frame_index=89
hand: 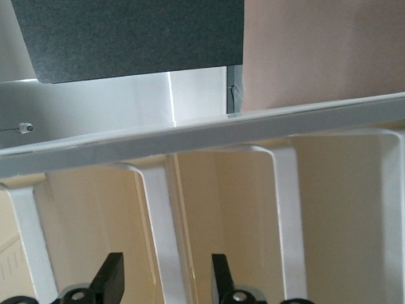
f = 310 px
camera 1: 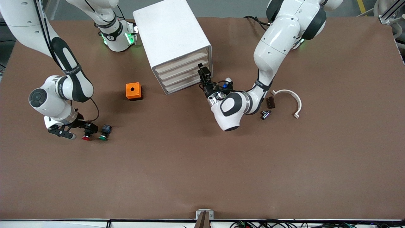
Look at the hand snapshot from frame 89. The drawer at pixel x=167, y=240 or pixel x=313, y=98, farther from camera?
pixel x=313, y=98
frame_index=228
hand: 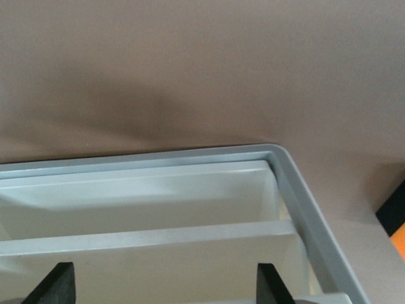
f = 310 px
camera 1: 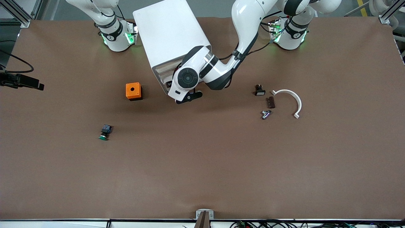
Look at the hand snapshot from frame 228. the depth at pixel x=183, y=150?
roughly 27.3 cm
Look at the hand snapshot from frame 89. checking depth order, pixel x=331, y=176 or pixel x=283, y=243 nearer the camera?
pixel x=283, y=243
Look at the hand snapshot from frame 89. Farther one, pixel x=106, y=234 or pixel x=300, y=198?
pixel x=106, y=234
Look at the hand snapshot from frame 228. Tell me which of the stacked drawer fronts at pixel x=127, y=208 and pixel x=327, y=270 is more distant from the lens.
the stacked drawer fronts at pixel x=127, y=208
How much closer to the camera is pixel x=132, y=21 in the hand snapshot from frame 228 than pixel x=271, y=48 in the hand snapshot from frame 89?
23.2 cm
